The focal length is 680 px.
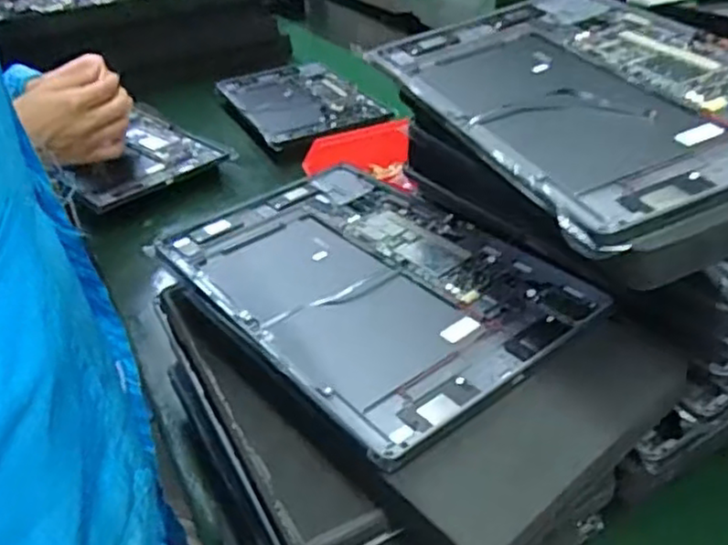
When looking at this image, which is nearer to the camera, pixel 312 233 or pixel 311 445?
pixel 311 445

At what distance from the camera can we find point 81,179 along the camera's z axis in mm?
714

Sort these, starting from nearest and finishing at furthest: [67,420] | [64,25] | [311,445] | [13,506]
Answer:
[13,506], [67,420], [311,445], [64,25]

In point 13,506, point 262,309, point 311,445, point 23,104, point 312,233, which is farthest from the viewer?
point 23,104

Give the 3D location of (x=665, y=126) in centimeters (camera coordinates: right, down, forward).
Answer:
(14.8, -7.1, 33.2)

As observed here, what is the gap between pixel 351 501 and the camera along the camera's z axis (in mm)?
319

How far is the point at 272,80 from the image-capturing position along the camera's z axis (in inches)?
36.93

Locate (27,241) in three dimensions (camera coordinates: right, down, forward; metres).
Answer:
(-0.132, -0.012, 0.265)

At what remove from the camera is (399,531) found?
314 mm

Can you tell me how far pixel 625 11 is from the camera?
0.439m

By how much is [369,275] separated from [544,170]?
0.450 feet

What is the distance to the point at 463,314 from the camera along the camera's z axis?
0.379 meters

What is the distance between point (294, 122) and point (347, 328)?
502 mm

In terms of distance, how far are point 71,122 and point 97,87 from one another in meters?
0.048

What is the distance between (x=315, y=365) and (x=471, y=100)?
169mm

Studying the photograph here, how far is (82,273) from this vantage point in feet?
1.097

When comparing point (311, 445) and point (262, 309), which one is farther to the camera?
point (262, 309)

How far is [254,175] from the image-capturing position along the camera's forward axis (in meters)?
0.782

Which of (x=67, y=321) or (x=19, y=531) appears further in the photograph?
(x=67, y=321)

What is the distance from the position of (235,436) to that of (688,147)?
0.266m

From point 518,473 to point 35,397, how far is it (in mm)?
199

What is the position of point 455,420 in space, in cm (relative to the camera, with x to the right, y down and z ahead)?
(4.3, 6.9, 31.5)

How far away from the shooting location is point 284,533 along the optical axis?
0.308 metres
